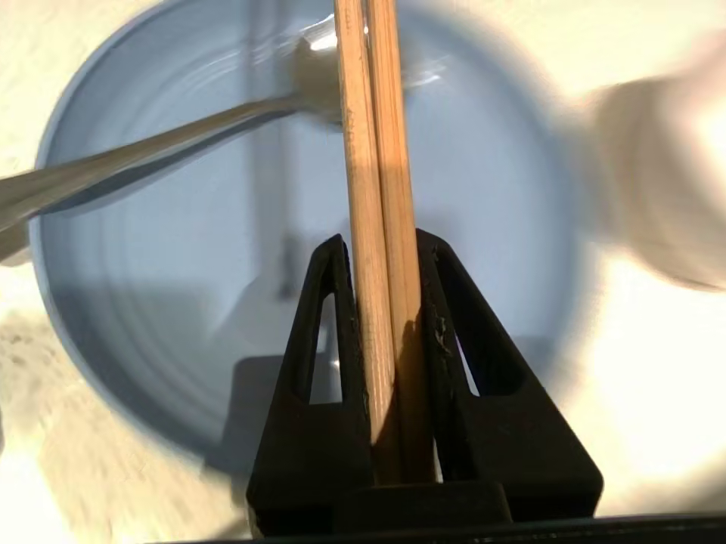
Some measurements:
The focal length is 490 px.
Need depth of the spot at pixel <77, 29> from the camera.
Answer:
Around 20.9 centimeters.
Which is nearest the camera out of the light-blue plate at pixel <474, 226> and the metal spoon at pixel <94, 171>?
Answer:
The metal spoon.
Report the point-to-point distance between the light-blue plate at pixel <474, 226> and the metal spoon at pixel <94, 171>.
Answer:
Around 14.1 centimeters.
Does the camera see the spot at pixel <262, 384> at a greater distance than the spot at pixel <524, 196>?
Answer:
No.
